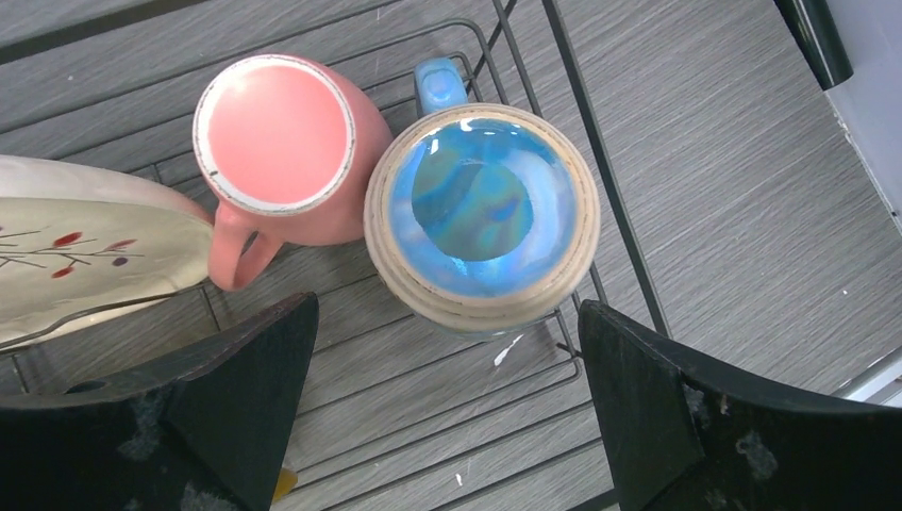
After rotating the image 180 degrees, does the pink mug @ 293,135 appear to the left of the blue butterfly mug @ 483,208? no
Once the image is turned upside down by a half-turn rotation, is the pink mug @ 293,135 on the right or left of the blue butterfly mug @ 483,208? right
